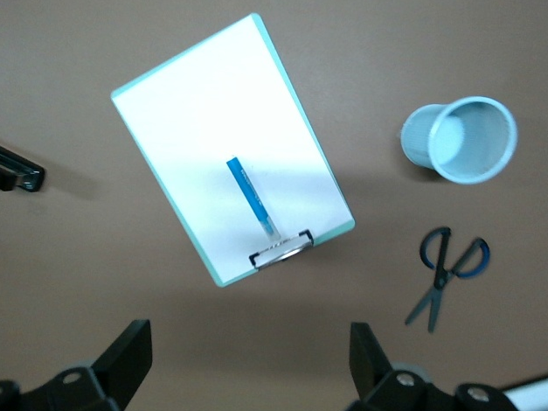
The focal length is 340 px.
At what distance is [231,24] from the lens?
0.427 m

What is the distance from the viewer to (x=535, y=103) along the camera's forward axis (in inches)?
16.95

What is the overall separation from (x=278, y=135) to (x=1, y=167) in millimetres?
368

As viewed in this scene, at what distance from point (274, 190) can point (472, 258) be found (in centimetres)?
29.9

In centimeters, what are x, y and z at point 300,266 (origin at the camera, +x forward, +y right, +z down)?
(49.3, 3.8, 8.9)

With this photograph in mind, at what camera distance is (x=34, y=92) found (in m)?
0.455

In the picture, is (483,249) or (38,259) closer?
(483,249)

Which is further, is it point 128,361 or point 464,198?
point 464,198

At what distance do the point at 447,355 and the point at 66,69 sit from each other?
683 mm

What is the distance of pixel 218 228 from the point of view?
1.591 ft

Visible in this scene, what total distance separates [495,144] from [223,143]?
0.326 m

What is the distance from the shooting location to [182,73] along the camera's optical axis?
0.441 meters

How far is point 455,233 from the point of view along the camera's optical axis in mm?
471

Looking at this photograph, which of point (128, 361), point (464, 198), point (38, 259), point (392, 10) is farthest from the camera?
point (38, 259)

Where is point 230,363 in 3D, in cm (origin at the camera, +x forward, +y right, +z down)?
(53.4, -6.9, 25.1)

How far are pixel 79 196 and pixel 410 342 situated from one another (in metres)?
0.537

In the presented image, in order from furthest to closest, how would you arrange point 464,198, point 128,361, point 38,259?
point 38,259 > point 464,198 > point 128,361

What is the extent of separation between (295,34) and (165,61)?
17.1 cm

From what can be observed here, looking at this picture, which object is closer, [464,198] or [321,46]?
[321,46]

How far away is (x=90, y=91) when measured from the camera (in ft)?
1.484

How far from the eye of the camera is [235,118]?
0.450 meters

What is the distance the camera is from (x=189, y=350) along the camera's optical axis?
53.2cm

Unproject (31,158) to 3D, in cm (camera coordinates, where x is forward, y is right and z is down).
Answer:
(47.6, -34.2, -6.6)
